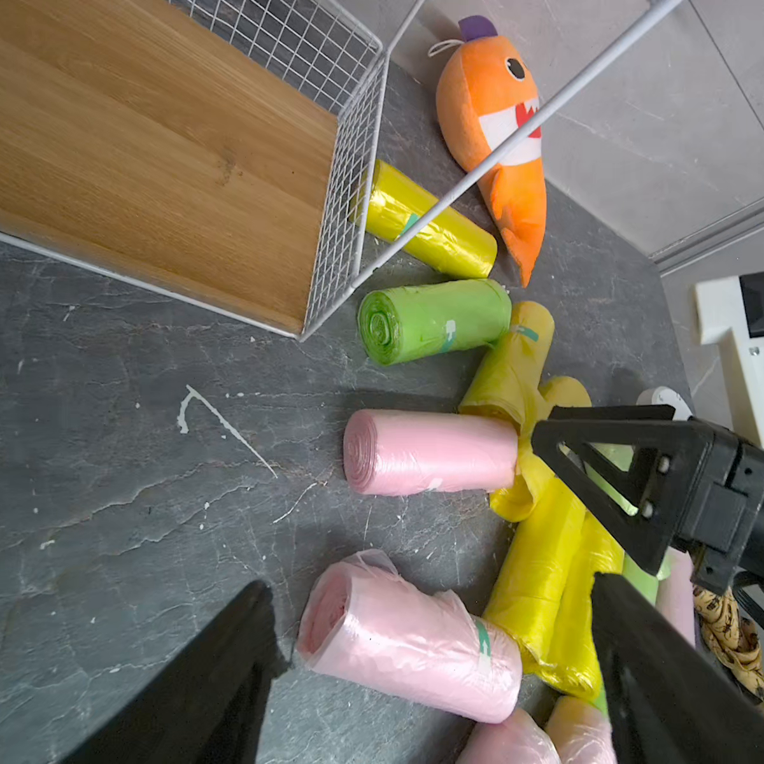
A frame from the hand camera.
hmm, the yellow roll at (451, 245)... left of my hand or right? right
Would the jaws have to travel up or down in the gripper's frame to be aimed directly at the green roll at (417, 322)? down
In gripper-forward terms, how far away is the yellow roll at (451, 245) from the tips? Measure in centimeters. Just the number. 31.4
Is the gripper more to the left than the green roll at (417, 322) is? No.
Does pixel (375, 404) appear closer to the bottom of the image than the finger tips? No.
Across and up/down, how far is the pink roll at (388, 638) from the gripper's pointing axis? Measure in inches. left by 1.0, down by 5.0
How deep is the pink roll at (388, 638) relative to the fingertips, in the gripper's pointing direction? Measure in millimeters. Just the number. 74
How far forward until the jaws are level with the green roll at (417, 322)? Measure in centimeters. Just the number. 22.0
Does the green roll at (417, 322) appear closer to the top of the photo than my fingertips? Yes.
